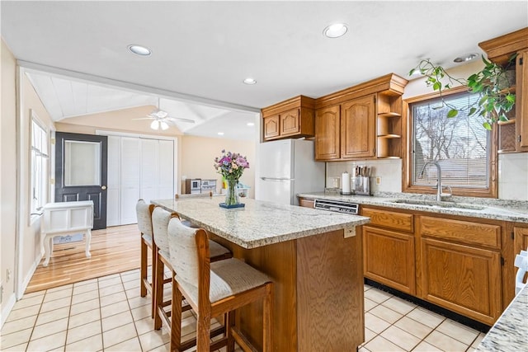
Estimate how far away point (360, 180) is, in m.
3.17
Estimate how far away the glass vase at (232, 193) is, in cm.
211.7
